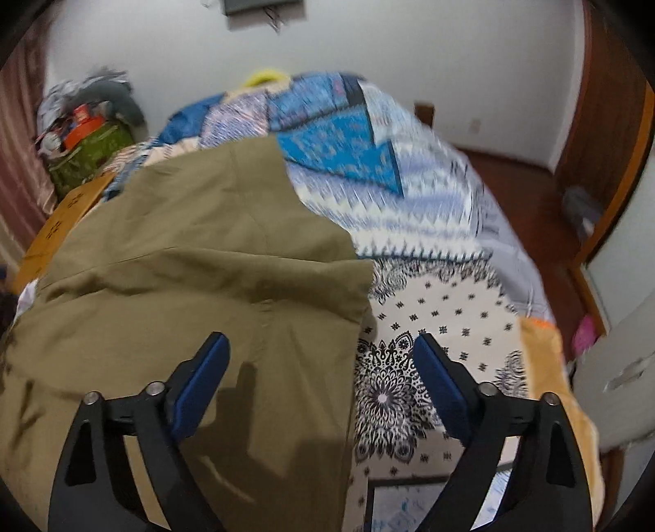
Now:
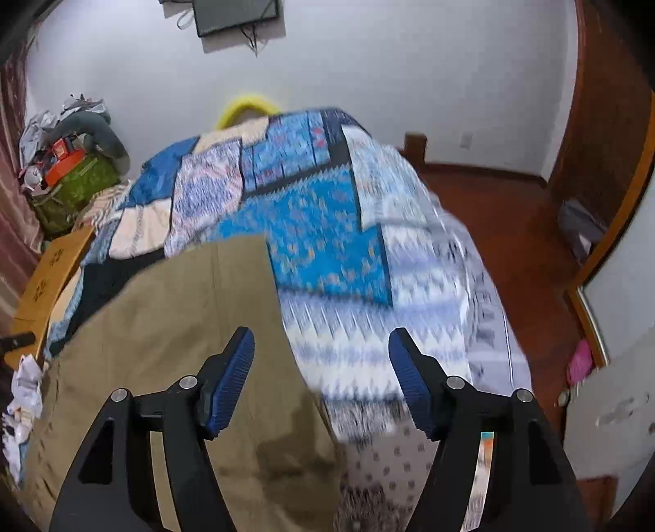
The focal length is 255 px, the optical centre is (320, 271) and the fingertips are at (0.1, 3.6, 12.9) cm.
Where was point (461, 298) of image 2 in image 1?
[465, 195]
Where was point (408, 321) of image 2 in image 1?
[419, 206]
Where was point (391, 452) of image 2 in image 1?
[415, 301]
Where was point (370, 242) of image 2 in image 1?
[382, 152]
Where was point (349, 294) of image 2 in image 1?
[366, 179]
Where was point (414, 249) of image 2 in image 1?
[419, 156]
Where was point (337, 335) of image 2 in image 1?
[356, 207]
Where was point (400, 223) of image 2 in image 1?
[408, 139]
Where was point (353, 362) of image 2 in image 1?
[371, 227]
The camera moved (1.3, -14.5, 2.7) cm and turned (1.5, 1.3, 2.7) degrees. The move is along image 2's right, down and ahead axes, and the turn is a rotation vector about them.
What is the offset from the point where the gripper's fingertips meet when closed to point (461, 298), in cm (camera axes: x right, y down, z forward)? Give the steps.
Same point in image 1: (465, 195)
Lens distortion: too large to triangulate
Estimated depth ≈ 29.4 cm
Right of the camera ≈ 18.5 cm
Down from the camera ≈ 3.5 cm
Offset = (right, down, depth) - fingertips = (18.5, 3.5, 29.4) - (0.1, 3.6, 12.9) = (18.4, -0.1, 16.5) cm
Between the fingers? no
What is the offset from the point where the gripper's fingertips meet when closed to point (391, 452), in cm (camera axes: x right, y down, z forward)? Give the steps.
Same point in image 1: (415, 301)
Lens distortion: too large to triangulate
Estimated depth ≈ 19.0 cm
Right of the camera ≈ 6.7 cm
Down from the camera ≈ 17.2 cm
Offset = (right, down, depth) - fingertips = (6.7, 17.2, 19.0) - (0.1, 3.6, 12.9) = (6.6, 13.6, 6.1) cm
Between the fingers? no
